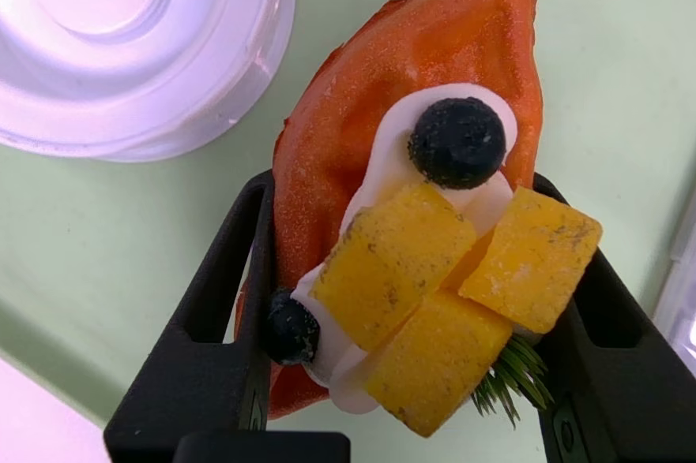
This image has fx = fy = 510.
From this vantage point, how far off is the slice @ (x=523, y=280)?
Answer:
3.2 inches
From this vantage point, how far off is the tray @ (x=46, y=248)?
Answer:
6.5 inches
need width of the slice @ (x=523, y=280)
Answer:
0.6 inches
